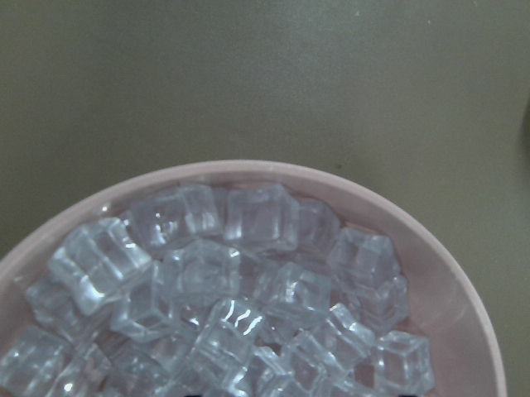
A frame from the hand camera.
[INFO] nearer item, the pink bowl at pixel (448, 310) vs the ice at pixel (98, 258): the ice
